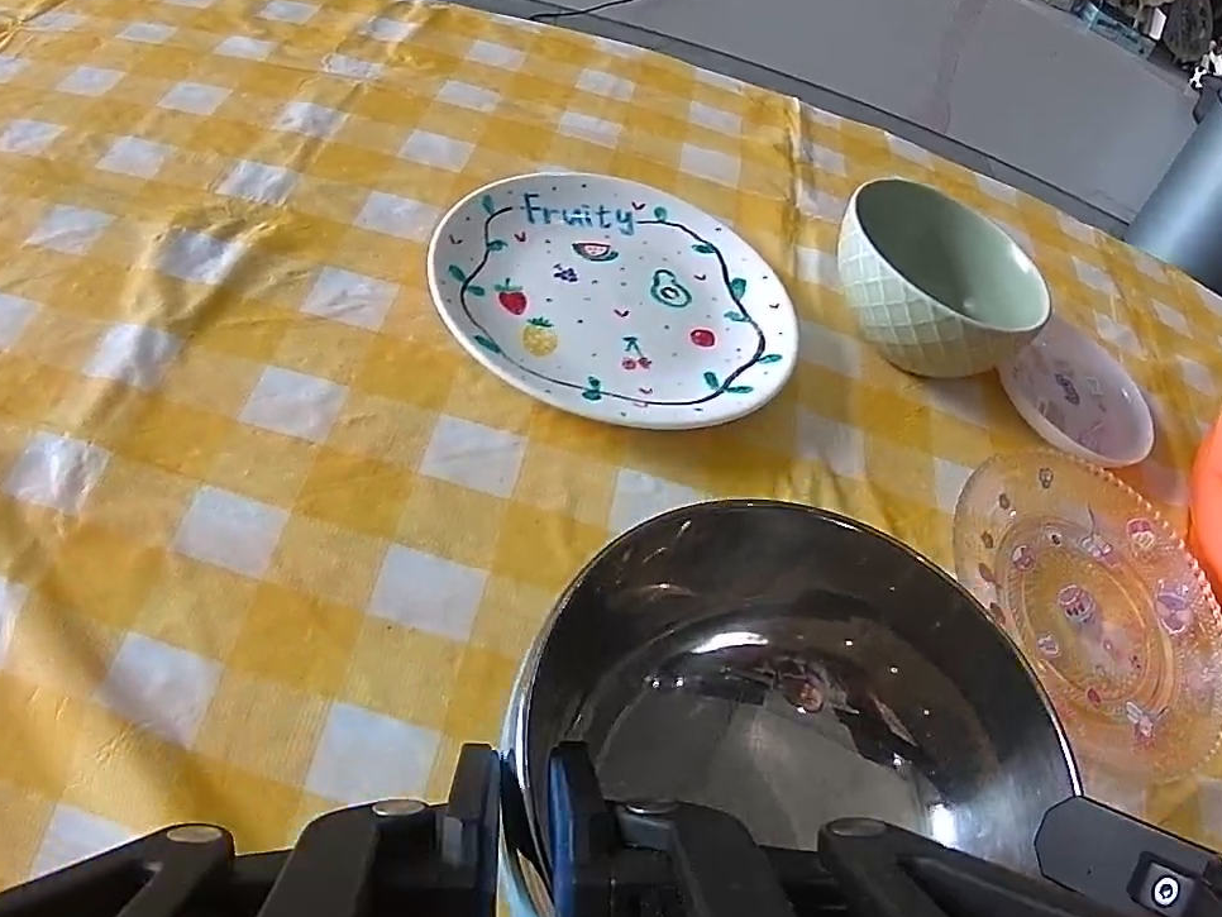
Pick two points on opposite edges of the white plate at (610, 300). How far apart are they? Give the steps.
True size: about 14.8 cm
Opposite edges: (428, 257), (797, 343)
Size in pixels = sqrt((797 - 428)^2 + (343 - 257)^2) = 379 px
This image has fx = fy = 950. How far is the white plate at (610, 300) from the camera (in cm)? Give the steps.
Depth = focal length * true size / size in pixels = 950 * 14.8 / 379 = 37.1 cm
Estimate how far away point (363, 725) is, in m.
0.253
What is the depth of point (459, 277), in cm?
34.5
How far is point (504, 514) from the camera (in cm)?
30.2
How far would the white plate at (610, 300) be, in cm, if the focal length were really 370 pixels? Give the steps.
Depth = focal length * true size / size in pixels = 370 * 14.8 / 379 = 14.4 cm
